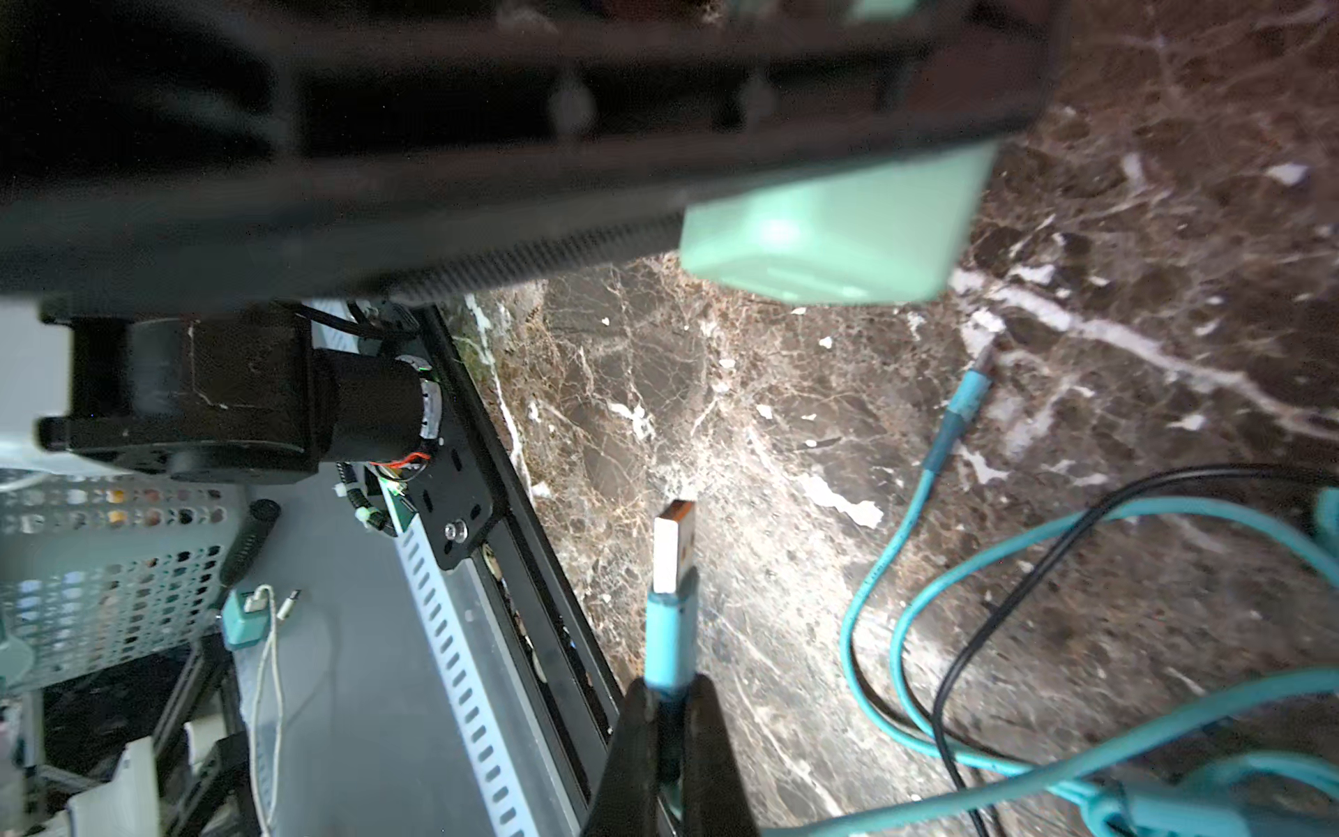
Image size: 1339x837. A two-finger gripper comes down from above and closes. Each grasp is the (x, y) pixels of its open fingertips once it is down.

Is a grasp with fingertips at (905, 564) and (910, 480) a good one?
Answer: No

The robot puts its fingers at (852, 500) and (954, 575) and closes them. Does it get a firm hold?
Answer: Yes

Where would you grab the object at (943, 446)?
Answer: [[869, 502], [948, 544]]

